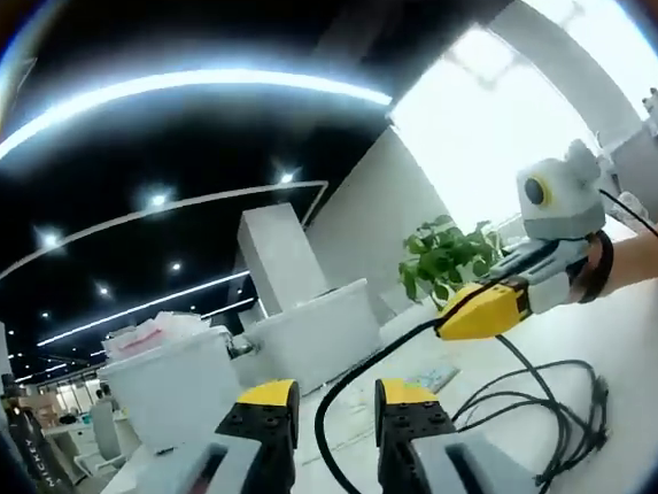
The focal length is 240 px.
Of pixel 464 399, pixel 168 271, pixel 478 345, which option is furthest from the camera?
pixel 168 271

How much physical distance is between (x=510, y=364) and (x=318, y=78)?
220.1 centimetres

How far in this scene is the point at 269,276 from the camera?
2894mm

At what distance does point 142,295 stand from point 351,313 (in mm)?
5310

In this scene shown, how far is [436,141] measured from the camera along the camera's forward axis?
2314mm

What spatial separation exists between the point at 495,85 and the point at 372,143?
6.103 ft

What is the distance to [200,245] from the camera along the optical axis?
3799 millimetres

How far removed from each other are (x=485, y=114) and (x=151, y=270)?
5379 mm

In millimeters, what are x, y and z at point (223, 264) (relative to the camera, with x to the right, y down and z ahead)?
(-2187, 342, 4667)

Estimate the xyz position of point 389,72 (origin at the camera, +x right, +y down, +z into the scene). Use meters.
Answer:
(0.676, -2.045, 2.224)

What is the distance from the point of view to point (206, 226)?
348.9 centimetres

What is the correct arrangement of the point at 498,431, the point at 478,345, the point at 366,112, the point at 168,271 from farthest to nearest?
1. the point at 168,271
2. the point at 366,112
3. the point at 478,345
4. the point at 498,431

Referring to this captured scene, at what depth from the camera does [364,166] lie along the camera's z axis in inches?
130.01

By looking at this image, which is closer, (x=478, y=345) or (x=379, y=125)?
(x=478, y=345)

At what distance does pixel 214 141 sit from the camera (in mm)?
2241

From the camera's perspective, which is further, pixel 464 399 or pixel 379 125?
pixel 379 125

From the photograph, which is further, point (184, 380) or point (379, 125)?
point (379, 125)

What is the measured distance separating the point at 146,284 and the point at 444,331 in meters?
5.236

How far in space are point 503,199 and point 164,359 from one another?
263.0 centimetres

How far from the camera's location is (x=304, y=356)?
2.025 feet

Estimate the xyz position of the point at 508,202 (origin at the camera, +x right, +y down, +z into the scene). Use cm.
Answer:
(169.8, -45.6, 182.3)

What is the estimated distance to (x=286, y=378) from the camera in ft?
1.975

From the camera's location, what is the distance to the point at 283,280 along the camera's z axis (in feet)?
9.678
